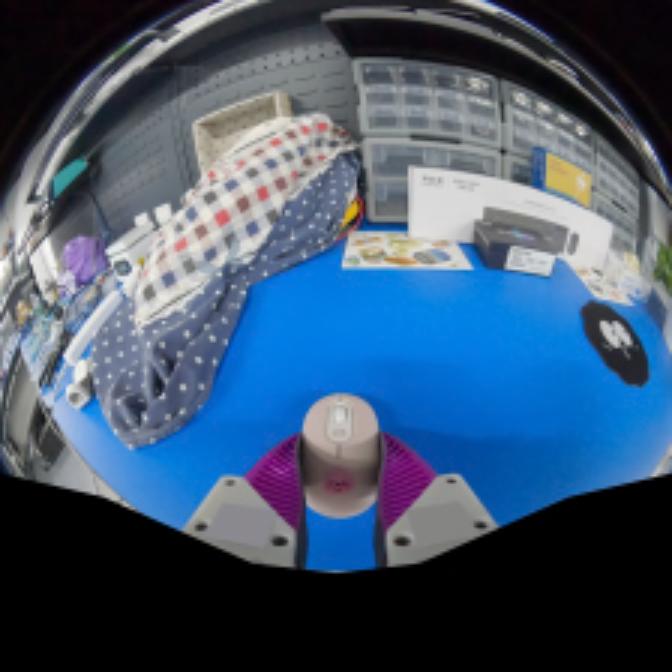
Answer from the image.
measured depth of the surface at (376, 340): 28.5 cm
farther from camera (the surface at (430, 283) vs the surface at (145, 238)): the surface at (145, 238)
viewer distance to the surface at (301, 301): 35.2 cm
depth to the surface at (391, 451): 12.6 cm
